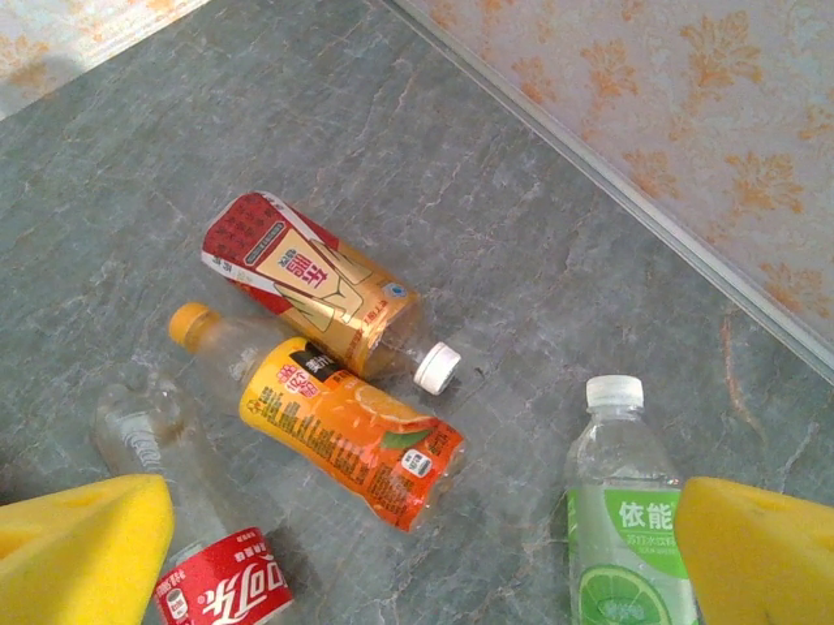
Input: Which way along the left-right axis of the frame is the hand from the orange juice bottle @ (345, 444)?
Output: Right
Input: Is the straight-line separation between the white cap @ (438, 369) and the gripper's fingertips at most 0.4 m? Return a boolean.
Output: True
